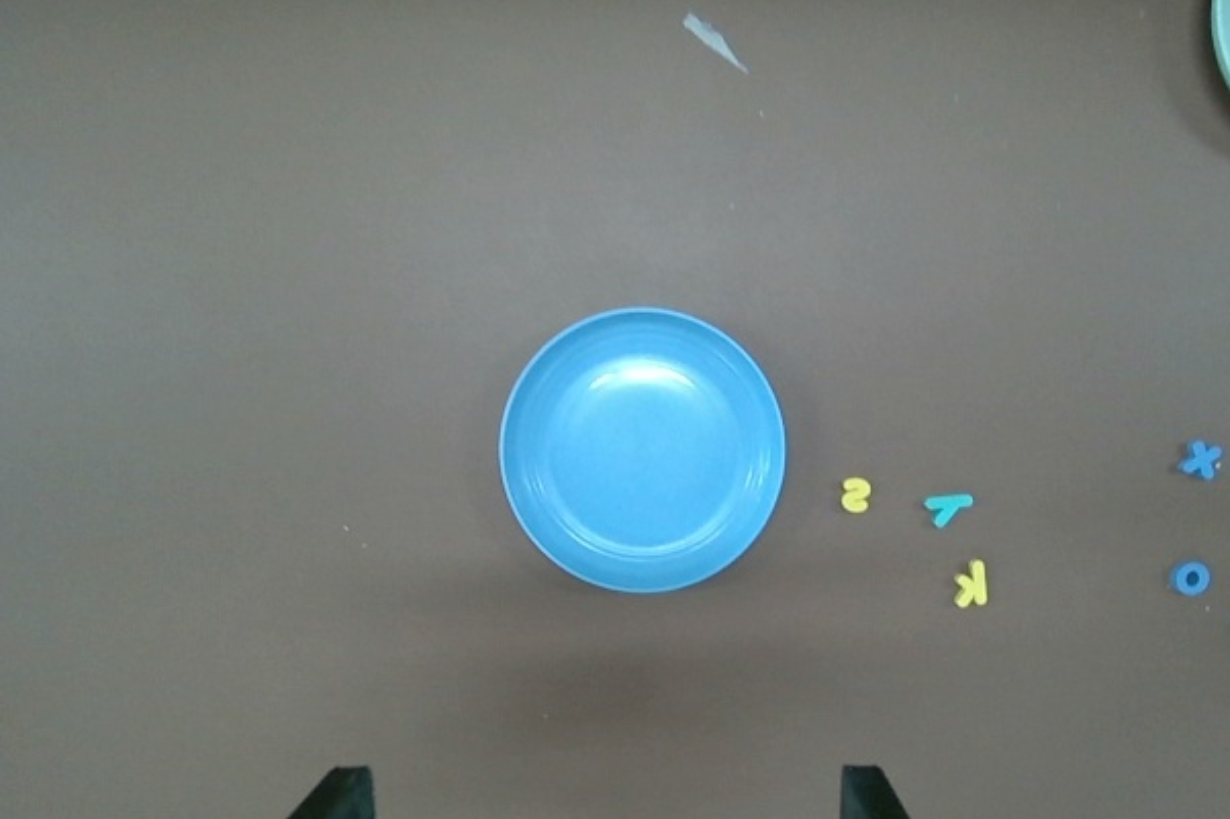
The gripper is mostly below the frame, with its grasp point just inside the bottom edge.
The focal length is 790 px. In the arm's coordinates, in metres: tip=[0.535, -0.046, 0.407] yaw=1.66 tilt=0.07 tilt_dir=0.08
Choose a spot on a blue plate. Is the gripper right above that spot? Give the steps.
Blue plate: pixel (642, 434)
Where the gripper would land: (646, 484)
Error right in the image ≈ -0.002 m
Error up in the image ≈ 0.036 m
Image right, in the arm's axes = (cos(yaw), sin(yaw)) = (cos(1.66), sin(1.66)) = (-0.089, 0.996)
Image up, in the arm's axes = (-sin(yaw), cos(yaw)) = (-0.996, -0.089)
Move = error right × image right + error up × image up = -0.002 × (-0.089, 0.996) + 0.036 × (-0.996, -0.089) = (-0.036, -0.005) m
New position = tip + move = (0.535, -0.046) + (-0.036, -0.005) = (0.499, -0.051) m
Length of the move = √((-0.036)² + (-0.005)²) = 0.036 m
Lined up (within 0.02 m)? 0.036 ≥ 0.02, so no
